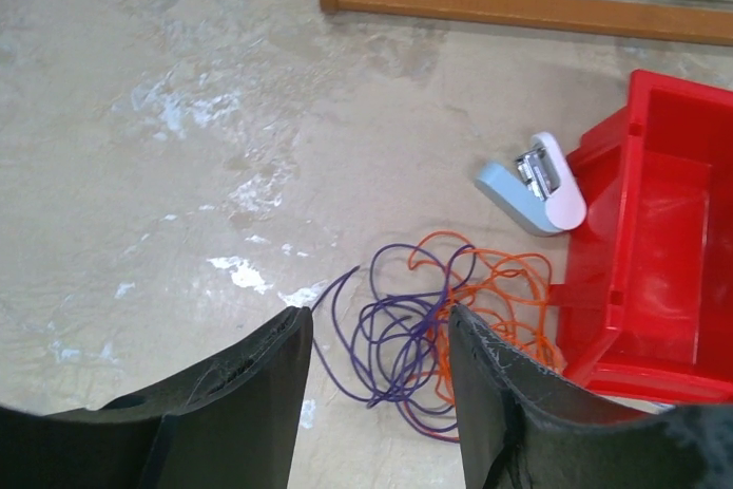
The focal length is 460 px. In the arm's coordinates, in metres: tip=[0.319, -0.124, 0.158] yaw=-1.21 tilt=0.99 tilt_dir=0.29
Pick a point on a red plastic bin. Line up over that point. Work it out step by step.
Red plastic bin: pixel (689, 298)
Spot straight below the gripper: (364, 315)
Offset right in the picture ≈ 0.224 m
Offset up in the picture ≈ 0.012 m
Picture right, in the arm's axes = (cos(yaw), sin(yaw)) = (cos(-1.21), sin(-1.21)) = (0.353, -0.936)
Picture up, in the arm's axes = (-sin(yaw), cos(yaw)) = (0.936, 0.353)
Move = offset right × picture right + offset up × picture up = 0.224 × (0.353, -0.936) + 0.012 × (0.936, 0.353) = (0.090, -0.205) m
Target = tip + move = (0.319, -0.124) + (0.090, -0.205) = (0.409, -0.329) m
Distance to move = √(0.090² + (-0.205)²) = 0.224 m
Lined up before moving (within 0.02 m)? 0.224 ≥ 0.02, so no
